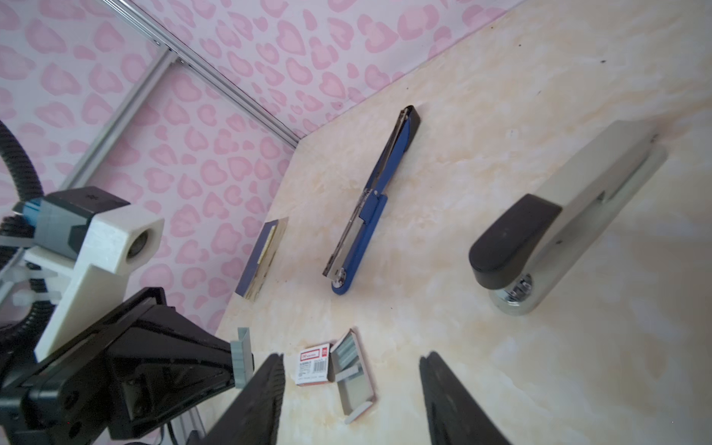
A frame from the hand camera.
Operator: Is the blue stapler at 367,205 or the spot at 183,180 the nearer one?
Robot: blue stapler at 367,205
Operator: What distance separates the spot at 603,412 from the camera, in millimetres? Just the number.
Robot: 156
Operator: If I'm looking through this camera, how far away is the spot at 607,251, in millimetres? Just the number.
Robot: 185
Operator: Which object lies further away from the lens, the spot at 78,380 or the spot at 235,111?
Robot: spot at 235,111
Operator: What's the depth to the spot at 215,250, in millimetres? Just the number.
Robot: 736
